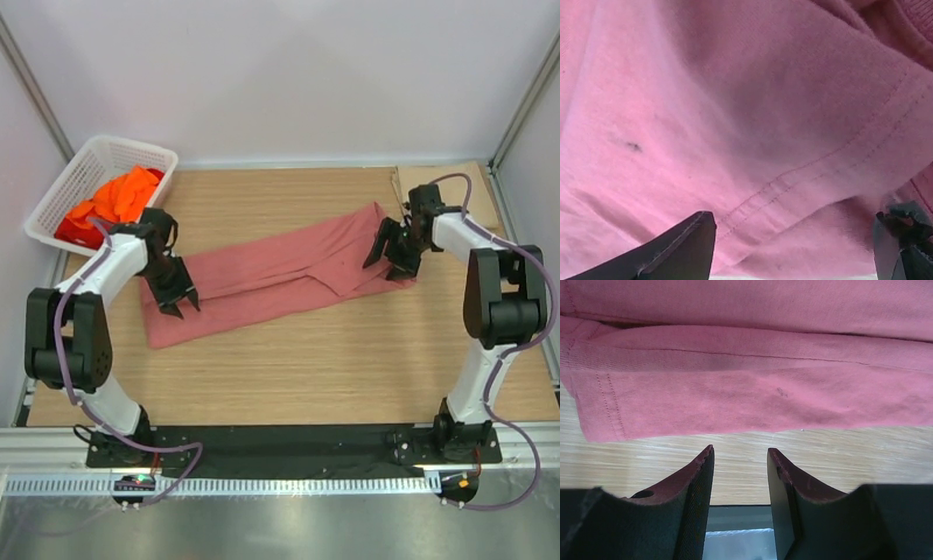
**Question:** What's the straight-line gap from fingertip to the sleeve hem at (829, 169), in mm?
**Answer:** 29 millimeters

